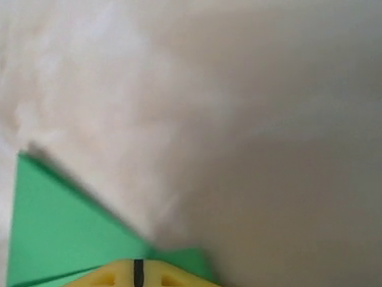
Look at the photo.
<question>What's the distance from my viewpoint to the spot at 349,2 in centimetres? Leave out the unit.</question>
<answer>6.3</answer>
<question>From where this photo was taken, how far away is the paper at pixel 62,229 in centimetres? Leave out the unit.</question>
<answer>11.3</answer>
<question>Estimate the camera's range to the spot at 28,86. Report lengths in centimetres. Leave out the unit.</question>
<answer>11.9</answer>
<question>Along the viewing direction, how far away is the spot at 300,77 in centimetres? Leave out the unit.</question>
<answer>6.9</answer>
<question>Roughly how far is the spot at 28,86 from the paper at pixel 62,229 in the actual scene in centimetres? Leave out the unit.</question>
<answer>4.5</answer>
<question>How much is the distance from the spot at 291,52 to the spot at 264,158 in centimetres? Leave out the unit.</question>
<answer>1.9</answer>
<question>How far off is the spot at 264,158 from whoever took this picture in centimetres? Leave out the unit.</question>
<answer>7.5</answer>
